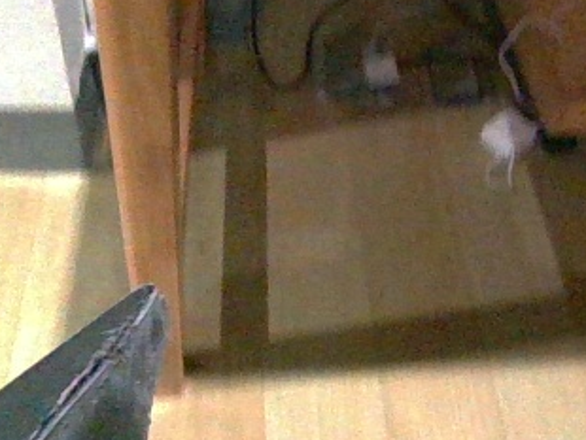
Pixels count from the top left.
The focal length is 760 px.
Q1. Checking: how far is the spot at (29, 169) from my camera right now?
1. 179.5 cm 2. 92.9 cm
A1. 2

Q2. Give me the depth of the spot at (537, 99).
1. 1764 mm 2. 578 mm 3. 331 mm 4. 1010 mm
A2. 4

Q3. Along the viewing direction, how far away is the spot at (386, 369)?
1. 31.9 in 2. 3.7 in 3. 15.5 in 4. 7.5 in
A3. 1

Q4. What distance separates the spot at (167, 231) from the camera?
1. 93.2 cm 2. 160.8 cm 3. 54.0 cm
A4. 3

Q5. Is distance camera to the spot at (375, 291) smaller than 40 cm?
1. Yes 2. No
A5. 2

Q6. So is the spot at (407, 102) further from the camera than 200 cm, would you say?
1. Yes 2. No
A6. 2

